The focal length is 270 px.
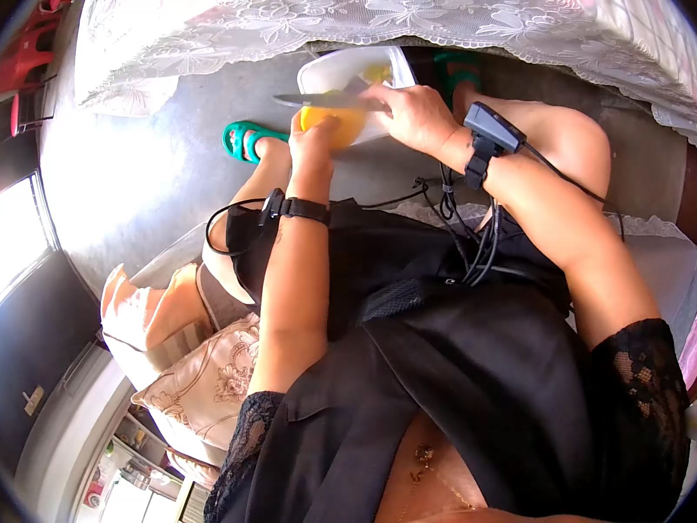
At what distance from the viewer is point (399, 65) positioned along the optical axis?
408 millimetres

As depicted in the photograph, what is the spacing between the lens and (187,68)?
256mm

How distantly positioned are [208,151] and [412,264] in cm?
81.7

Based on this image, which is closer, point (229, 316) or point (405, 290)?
point (405, 290)

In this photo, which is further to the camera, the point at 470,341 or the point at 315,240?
the point at 315,240

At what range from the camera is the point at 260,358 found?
0.288 metres

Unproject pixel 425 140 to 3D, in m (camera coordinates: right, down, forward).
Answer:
(0.094, -0.149, 0.296)

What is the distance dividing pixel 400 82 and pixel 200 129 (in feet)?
2.306

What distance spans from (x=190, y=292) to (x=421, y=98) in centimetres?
53.8

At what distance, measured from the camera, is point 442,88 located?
627 mm

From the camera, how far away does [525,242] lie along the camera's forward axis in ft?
1.016

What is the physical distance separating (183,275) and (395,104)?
0.475 metres

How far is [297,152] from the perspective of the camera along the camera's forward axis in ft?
1.198

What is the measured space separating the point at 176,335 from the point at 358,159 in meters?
0.670

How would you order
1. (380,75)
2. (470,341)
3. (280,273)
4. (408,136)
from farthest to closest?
1. (380,75)
2. (280,273)
3. (408,136)
4. (470,341)

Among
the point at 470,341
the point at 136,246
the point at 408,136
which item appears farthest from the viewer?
the point at 136,246

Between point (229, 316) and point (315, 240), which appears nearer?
point (315, 240)

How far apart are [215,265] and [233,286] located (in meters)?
0.043

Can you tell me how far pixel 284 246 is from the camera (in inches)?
13.72

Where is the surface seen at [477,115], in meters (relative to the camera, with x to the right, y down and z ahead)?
(0.138, -0.157, 0.233)

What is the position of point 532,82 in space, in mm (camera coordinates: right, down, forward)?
(564, -551, 537)

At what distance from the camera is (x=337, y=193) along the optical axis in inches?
33.08

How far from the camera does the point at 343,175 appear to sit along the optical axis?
0.799m
